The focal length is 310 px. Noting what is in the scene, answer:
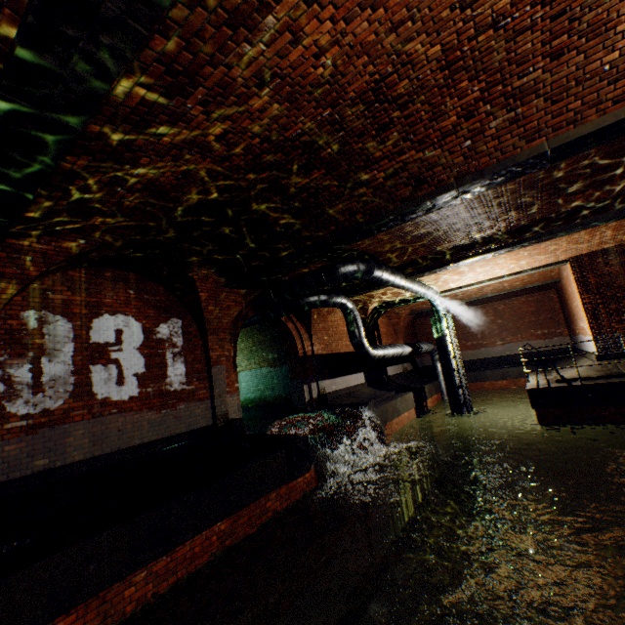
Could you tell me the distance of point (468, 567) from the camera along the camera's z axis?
32.2 ft

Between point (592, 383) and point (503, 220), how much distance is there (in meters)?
6.21

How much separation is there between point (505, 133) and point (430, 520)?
43.2 ft

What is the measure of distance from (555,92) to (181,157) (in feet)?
15.7

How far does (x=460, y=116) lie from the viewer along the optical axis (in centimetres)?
413

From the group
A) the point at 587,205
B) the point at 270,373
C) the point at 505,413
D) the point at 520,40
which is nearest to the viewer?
the point at 520,40

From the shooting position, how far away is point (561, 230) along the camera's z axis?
8.33 meters

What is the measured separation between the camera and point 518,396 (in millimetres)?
19141

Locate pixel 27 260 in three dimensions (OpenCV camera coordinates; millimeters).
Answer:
(-4825, -886, 5297)

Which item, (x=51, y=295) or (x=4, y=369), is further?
(x=51, y=295)

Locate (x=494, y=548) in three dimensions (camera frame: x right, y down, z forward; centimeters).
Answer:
(616, 797, 1056)

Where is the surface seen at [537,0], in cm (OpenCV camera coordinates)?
(211, -292, 293)

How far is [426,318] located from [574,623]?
1878cm

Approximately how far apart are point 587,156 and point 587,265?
324 inches

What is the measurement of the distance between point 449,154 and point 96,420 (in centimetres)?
817

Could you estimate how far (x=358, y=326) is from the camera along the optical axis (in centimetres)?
1120

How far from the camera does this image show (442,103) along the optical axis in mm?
3928

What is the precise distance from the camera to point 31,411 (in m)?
5.68

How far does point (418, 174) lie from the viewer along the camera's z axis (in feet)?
16.6

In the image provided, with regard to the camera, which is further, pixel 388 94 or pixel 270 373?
pixel 270 373

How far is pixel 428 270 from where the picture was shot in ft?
33.8

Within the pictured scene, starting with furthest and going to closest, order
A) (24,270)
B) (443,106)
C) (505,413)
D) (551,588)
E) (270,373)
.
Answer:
(505,413), (270,373), (551,588), (24,270), (443,106)

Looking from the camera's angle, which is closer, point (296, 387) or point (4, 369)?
point (4, 369)
